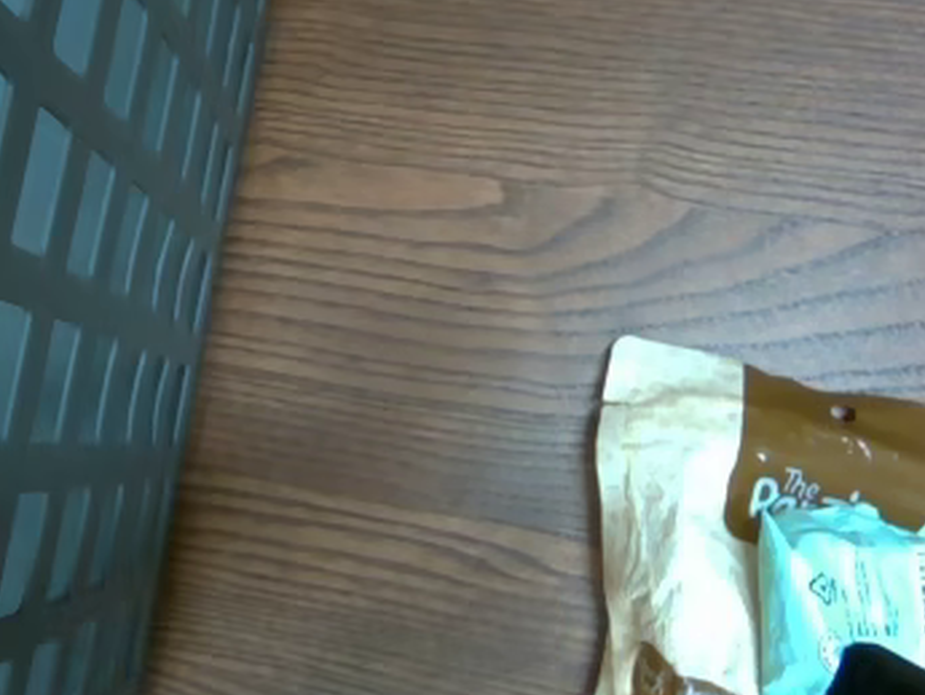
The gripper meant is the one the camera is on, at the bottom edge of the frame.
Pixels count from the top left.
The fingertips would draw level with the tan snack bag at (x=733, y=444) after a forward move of 165 mm.
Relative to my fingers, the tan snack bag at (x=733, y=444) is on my right.
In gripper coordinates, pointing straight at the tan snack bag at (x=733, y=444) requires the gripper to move down.
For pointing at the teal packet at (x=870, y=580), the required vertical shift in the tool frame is down.
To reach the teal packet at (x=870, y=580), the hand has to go right.
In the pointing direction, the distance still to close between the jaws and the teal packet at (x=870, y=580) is 125 mm.
